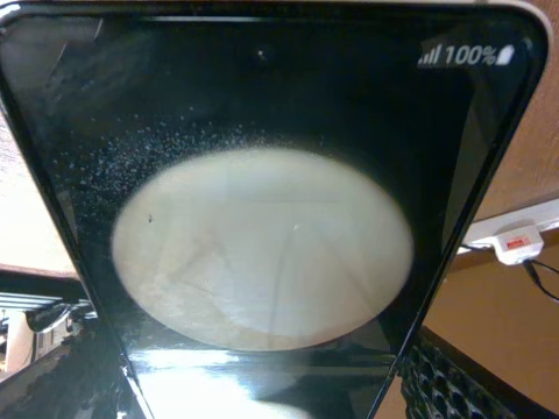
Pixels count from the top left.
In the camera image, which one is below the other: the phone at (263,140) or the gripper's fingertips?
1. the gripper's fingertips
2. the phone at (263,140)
1. the gripper's fingertips
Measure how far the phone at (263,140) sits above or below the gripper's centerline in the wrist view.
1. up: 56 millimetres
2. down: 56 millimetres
1. up: 56 millimetres
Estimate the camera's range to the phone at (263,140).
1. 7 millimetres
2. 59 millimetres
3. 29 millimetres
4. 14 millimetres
2. 59 millimetres
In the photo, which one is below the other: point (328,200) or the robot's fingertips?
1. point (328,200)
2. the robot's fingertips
2. the robot's fingertips
